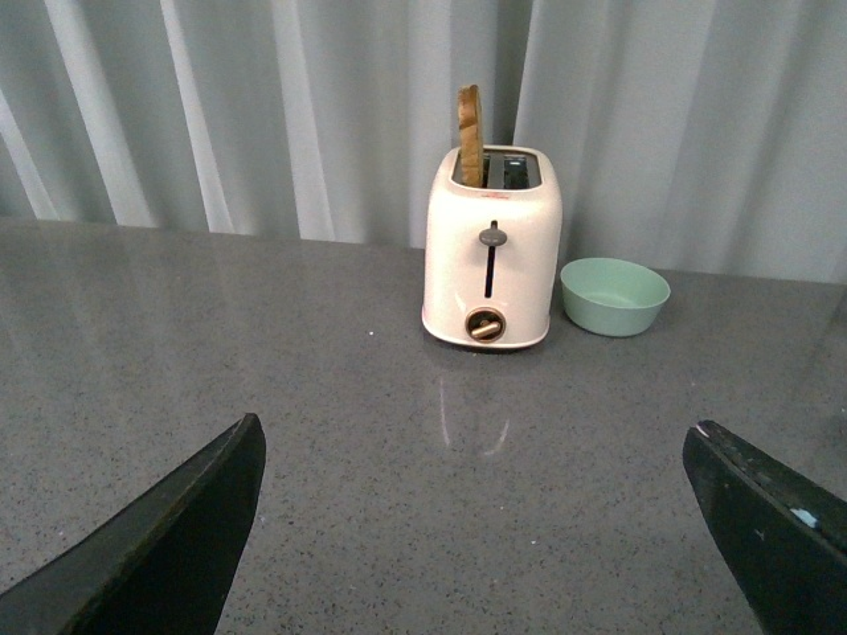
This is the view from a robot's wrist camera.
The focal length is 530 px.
Prompt: Where does the toaster seen at (492,234) sit laterally compared with the fingertips?
Response: 2.0 inches right

Prompt: What's the approach-axis offset to the toaster seen at (492,234) from the fingertips?
Response: 13.9 inches

